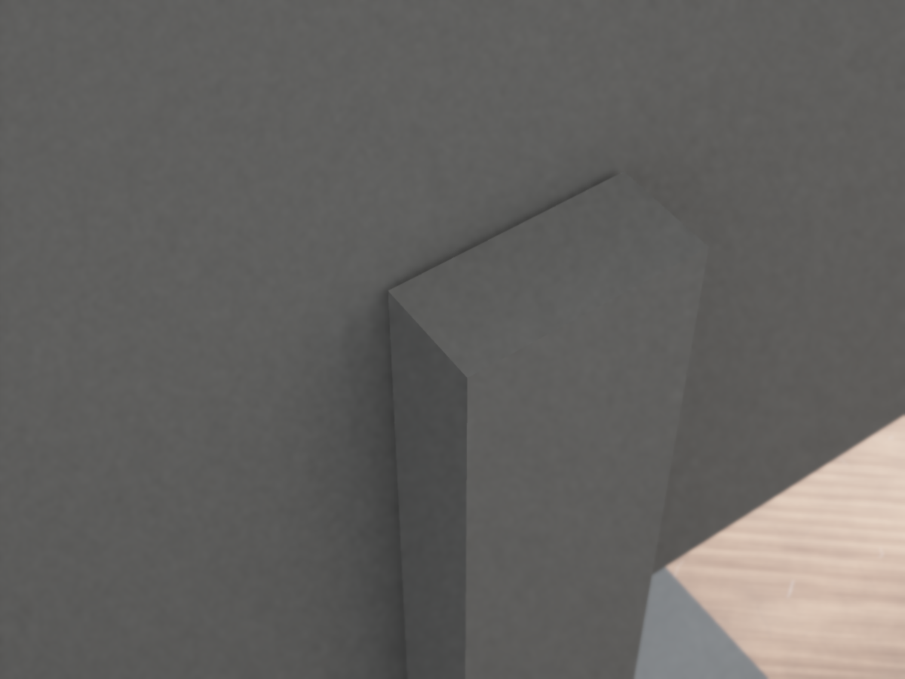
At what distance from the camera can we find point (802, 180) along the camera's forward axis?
35.3 centimetres

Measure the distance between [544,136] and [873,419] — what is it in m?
0.226

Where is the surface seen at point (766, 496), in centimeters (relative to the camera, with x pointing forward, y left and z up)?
(46.3, -9.3, -4.6)

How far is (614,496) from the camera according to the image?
1.107ft

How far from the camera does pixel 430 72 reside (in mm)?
257

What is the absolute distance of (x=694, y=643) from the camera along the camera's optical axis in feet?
1.782

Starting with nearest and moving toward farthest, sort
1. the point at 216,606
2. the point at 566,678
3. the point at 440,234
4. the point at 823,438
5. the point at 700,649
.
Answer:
the point at 440,234 < the point at 216,606 < the point at 566,678 < the point at 823,438 < the point at 700,649

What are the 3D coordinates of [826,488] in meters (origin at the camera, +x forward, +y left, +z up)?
(0.598, -0.142, -0.057)

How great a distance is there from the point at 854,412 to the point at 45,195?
29.7 centimetres

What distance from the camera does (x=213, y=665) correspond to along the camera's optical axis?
0.337 metres

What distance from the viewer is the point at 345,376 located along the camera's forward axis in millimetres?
297

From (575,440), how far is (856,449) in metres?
0.329

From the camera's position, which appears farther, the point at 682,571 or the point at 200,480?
the point at 682,571

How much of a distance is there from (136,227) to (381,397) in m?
0.082

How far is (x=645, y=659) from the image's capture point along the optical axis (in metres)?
0.539

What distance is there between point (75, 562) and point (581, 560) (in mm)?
116

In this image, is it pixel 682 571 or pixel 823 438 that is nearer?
pixel 823 438

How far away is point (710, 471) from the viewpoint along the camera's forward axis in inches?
16.79

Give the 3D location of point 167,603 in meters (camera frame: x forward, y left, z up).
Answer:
(0.311, 0.056, -0.052)

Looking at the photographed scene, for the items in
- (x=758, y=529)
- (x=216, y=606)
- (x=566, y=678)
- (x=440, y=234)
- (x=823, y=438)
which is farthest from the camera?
(x=758, y=529)

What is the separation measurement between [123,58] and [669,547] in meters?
0.269

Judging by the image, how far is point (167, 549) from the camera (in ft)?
0.982

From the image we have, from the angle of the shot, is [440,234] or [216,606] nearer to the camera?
[440,234]
